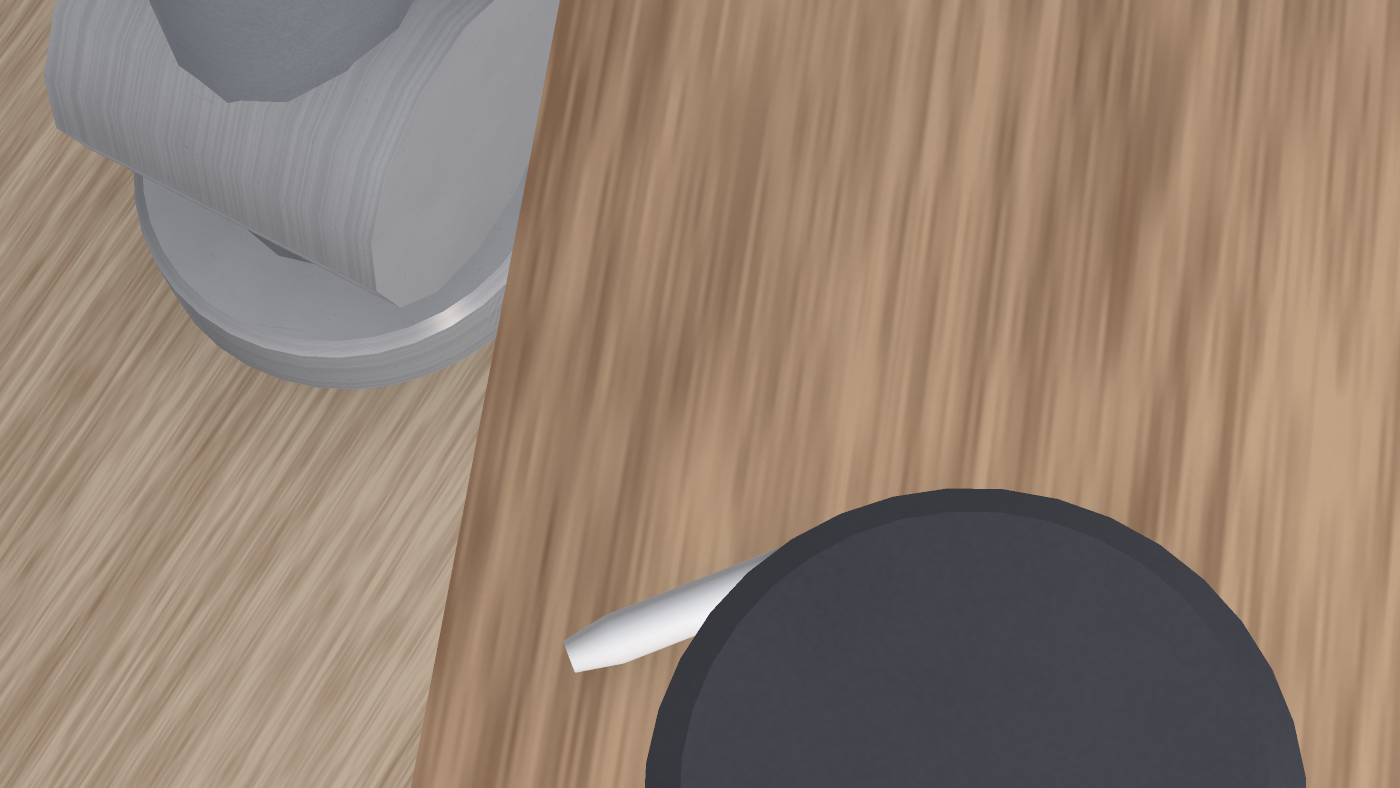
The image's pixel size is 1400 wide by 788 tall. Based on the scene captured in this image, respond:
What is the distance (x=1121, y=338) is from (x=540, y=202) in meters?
0.091

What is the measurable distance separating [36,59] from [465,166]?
210 mm

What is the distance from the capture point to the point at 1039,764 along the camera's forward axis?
11.45 inches

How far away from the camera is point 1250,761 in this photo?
0.949 feet

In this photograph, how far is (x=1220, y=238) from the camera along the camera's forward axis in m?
0.443

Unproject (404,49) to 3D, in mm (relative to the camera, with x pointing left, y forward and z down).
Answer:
(85, 848, -99)

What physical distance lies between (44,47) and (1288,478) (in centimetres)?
69.0

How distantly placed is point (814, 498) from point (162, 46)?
48.0 cm

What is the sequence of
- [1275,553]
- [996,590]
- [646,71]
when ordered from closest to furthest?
[996,590], [1275,553], [646,71]

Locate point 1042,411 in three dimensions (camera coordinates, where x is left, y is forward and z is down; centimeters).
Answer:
(-5.1, 43.5, 0.3)

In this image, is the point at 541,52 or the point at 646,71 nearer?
the point at 646,71

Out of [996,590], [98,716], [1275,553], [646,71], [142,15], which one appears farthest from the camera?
[98,716]

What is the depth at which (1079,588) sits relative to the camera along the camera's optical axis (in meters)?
0.297

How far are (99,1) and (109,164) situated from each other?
145 millimetres

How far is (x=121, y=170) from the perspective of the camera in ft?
3.304

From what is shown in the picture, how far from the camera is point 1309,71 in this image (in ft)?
1.485

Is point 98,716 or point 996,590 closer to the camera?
point 996,590

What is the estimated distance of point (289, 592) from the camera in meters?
0.945

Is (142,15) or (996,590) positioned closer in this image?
(996,590)

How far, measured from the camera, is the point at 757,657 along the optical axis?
29.7 cm

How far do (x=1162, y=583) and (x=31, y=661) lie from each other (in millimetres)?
700

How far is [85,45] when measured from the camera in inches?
34.47

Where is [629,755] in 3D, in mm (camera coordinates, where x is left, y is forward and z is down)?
(10, 421, 52)
